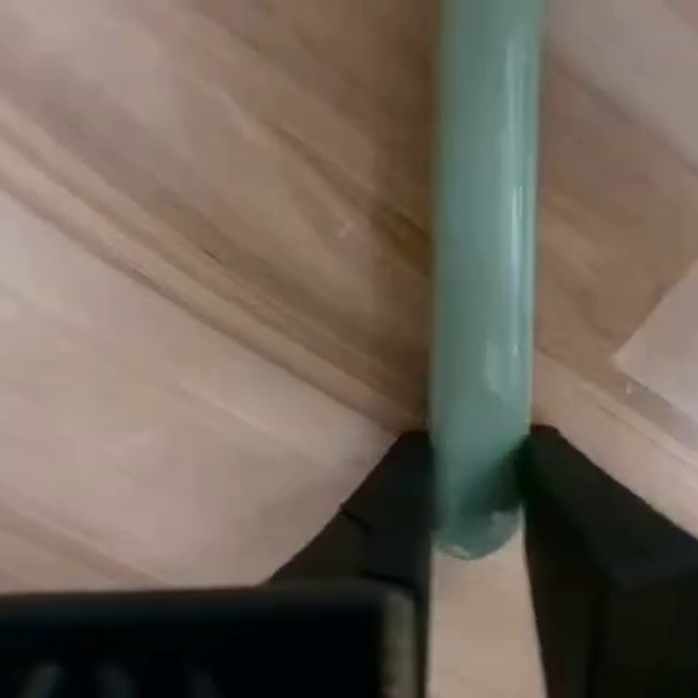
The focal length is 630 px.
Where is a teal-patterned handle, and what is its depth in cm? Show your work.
Location: (489, 28)
Edge pixels: (434, 277), (531, 280)
Size in the image = √((531 − 434)² + (280 − 277)²) = 97 px
Physical size ≈ 1.4 cm
Distance from the camera = focal length × physical size / size in the image = 630 × 1.4 / 97 = 9.1 cm
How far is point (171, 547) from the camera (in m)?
0.116
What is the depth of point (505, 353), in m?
0.095
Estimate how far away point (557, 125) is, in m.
0.093
